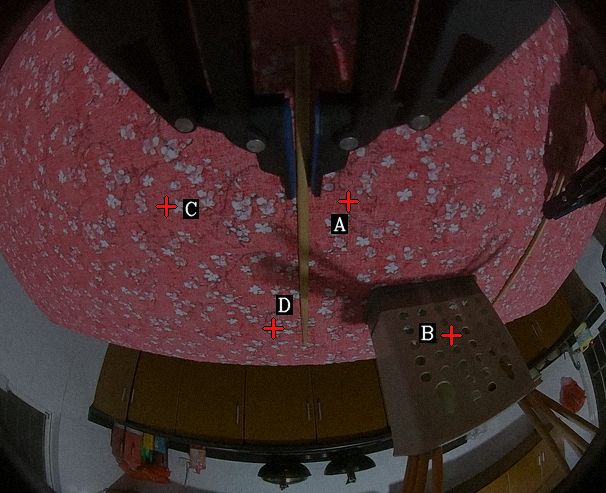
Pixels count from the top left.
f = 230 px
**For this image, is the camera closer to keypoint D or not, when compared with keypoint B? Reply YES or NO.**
NO

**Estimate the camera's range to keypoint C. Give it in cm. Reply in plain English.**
About 13.2 cm.

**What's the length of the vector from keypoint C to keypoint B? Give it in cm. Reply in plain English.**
Looks like 23.6 cm.

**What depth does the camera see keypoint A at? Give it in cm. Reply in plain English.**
It's about 14.0 cm away.

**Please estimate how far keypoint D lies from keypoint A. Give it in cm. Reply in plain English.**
Around 15.7 cm.

